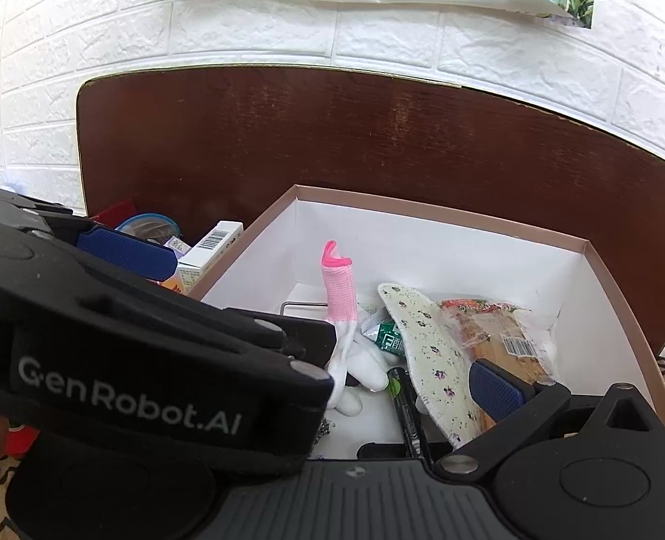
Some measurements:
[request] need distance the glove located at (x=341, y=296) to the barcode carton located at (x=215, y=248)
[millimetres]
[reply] 109 millimetres
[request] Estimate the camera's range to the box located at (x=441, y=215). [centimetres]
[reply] 31.7 centimetres
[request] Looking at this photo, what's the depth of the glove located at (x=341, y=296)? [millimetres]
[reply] 290 millimetres
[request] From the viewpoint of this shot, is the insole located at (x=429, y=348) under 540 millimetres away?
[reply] yes
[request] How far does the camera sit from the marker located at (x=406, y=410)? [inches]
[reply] 9.4 inches
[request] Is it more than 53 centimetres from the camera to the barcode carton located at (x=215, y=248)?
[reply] no
